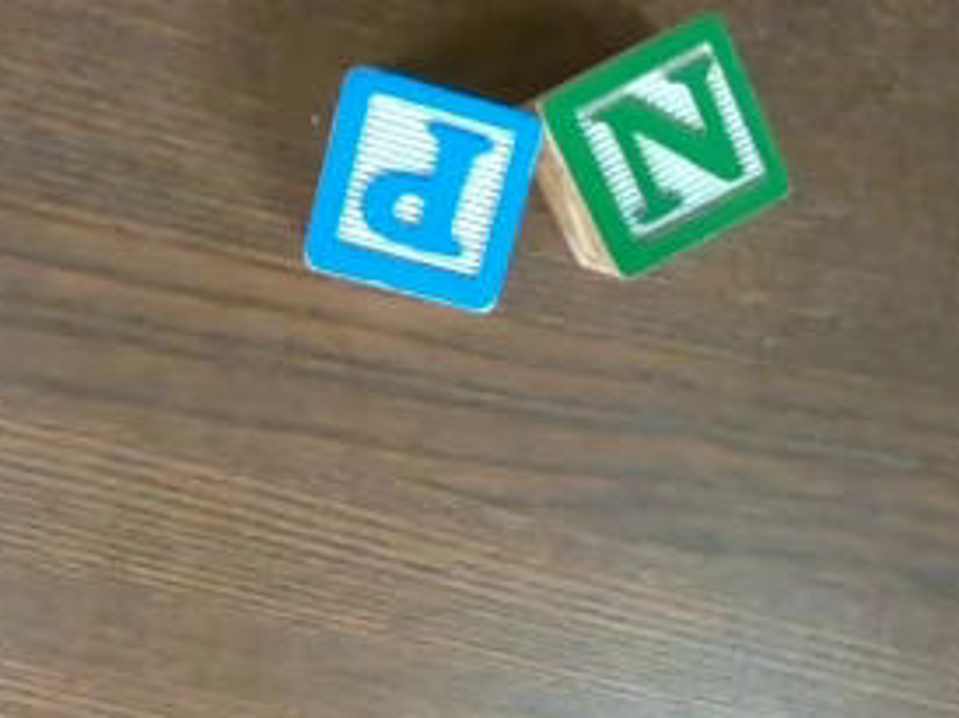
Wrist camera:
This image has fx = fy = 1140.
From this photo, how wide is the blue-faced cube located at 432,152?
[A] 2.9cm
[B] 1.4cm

A

